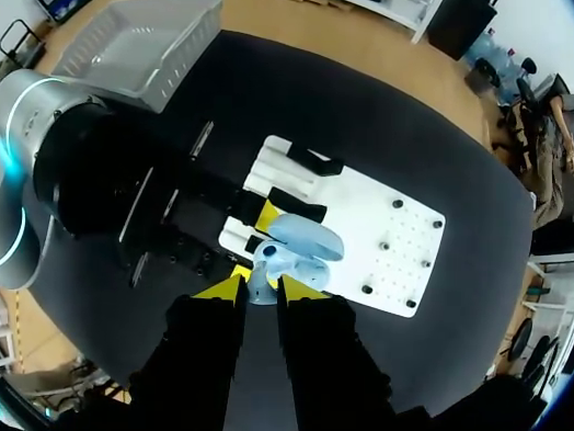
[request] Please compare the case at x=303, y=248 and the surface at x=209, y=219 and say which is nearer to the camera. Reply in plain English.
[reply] It looks like the case at x=303, y=248 is nearer.
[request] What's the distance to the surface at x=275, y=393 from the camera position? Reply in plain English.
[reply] It's roughly 26.6 cm from the lens.
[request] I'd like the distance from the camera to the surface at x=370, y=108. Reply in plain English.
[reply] 31.8 cm or so.
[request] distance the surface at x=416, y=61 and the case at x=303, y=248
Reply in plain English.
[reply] About 179.2 cm, straight-line.
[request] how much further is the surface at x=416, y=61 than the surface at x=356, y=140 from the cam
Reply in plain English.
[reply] 89.0 cm, approximately.
